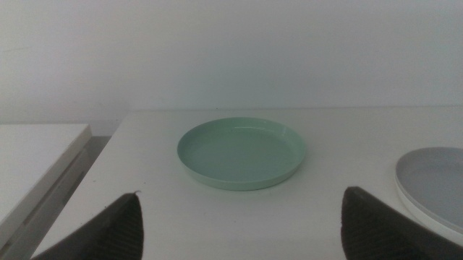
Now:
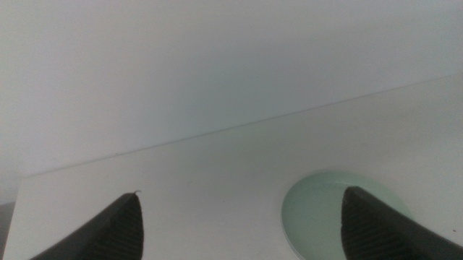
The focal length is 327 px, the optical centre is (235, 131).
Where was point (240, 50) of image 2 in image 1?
[366, 13]
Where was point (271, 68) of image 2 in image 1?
[396, 42]
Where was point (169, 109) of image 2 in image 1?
[279, 68]
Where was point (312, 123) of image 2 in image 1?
[436, 114]
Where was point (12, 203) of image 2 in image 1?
[115, 136]
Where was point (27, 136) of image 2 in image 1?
[147, 66]
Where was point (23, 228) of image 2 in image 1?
[122, 142]
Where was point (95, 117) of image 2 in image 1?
[210, 61]
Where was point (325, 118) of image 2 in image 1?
[452, 113]
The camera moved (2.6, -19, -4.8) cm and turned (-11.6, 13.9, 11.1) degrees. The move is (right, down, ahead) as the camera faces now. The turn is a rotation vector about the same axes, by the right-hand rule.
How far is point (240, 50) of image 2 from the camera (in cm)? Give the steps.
Match in image 1: (366, 13)
Lens distortion: small
Without the rotation = (366, 13) rotated by (11.6, -13.9, -11.1) degrees = (257, -76)
Shift in y = -76 - 50 = -126 px
Pixels from centre = -76 - 131 = -207 px
Depth = (focal length × move down - pixels from centre × move ahead) / shift = (327 × (-19) - (-207) × (-4.8)) / (-126) = (-6213 - 993.6) / (-126) = -7206.6 / (-126) = 57.2 cm
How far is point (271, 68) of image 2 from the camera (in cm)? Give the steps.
Match in image 1: (396, 42)
Lens distortion: small
Without the rotation = (396, 42) rotated by (11.6, -13.9, -11.1) degrees = (290, -46)
Shift in y = -46 - 68 = -114 px
Pixels from centre = -46 - 131 = -177 px
Depth = (focal length × move down - pixels from centre × move ahead) / shift = (327 × (-19) - (-177) × (-4.8)) / (-114) = (-6213 - 849.6) / (-114) = -7062.6 / (-114) = 62.0 cm
